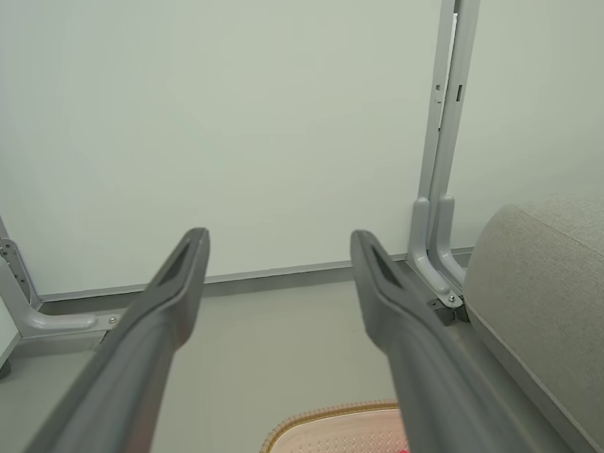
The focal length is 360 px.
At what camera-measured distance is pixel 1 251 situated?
28.69 inches

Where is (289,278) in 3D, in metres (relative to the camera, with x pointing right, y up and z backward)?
(-0.034, -0.144, -1.002)

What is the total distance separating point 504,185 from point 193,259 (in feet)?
3.313

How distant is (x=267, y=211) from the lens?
83.4cm

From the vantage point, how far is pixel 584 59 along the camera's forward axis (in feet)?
2.722

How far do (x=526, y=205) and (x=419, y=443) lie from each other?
67.1cm

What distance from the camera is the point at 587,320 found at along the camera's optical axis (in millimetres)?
484

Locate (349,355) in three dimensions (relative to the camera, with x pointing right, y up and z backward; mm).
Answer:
(100, -271, -760)

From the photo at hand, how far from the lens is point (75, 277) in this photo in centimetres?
80.2

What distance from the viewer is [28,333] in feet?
2.261

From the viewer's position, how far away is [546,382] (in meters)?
0.552

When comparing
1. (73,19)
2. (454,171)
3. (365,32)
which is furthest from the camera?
(454,171)

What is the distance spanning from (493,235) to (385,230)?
28.9 cm

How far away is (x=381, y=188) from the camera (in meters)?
0.872

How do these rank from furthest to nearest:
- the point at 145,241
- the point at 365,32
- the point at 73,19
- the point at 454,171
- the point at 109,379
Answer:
1. the point at 454,171
2. the point at 145,241
3. the point at 365,32
4. the point at 73,19
5. the point at 109,379

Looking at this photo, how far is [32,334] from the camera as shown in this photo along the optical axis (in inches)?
27.28

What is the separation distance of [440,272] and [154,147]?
2.457 feet

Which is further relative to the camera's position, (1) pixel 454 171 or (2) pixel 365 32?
(1) pixel 454 171

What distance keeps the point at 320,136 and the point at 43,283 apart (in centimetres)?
73.4

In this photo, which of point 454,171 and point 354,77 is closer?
point 354,77

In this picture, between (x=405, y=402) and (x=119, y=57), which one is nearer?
(x=405, y=402)

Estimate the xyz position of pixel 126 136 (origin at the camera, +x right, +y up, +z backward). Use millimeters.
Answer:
(-357, 184, -691)

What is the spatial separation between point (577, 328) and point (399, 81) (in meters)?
0.545
